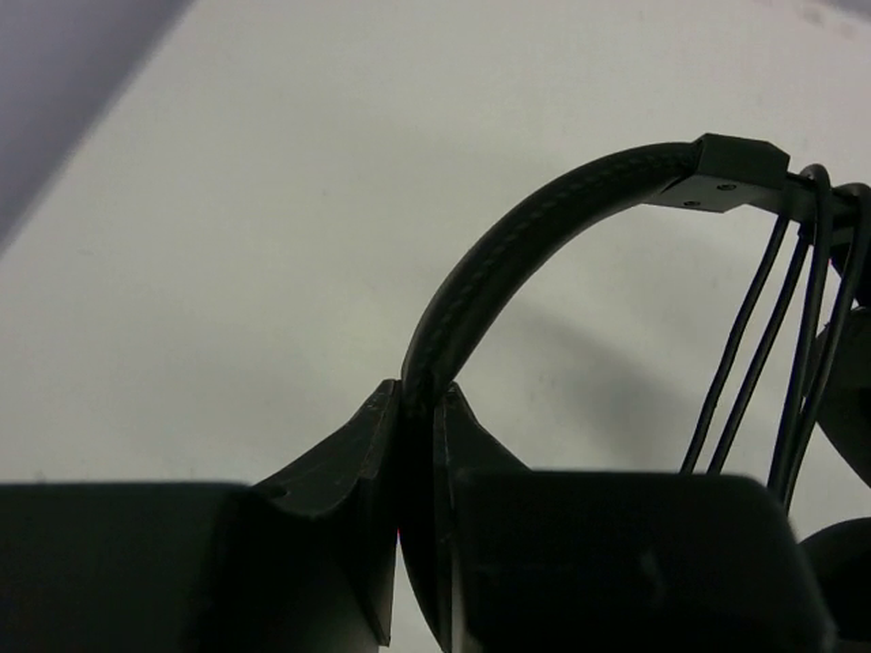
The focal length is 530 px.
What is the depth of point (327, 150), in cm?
38.9
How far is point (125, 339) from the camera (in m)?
0.363
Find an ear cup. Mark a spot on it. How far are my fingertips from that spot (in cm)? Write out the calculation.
Where the fingertips would meet: pixel (418, 392), depth ≈ 14.9 cm
Ear cup: pixel (839, 550), depth ≈ 15.2 cm
Forward = object depth − fingertip depth = 15.2 − 14.9 = 0.3 cm
Right of the fingertips ≈ 12.2 cm
Down from the fingertips ≈ 4.6 cm
Total distance = √(forward² + right² + down²) = √(0.3² + 12.2² + 4.6²) = 13.0 cm
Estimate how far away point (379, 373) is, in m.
0.350
